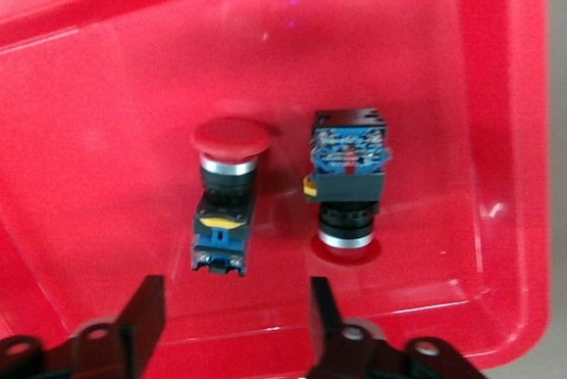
### How far to go forward till I'm level with the red tray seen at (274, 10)?
1.4 in

### Tell me whether the red tray is above or below the gripper axis in the wrist view, and how far.
Up by 4.9 in

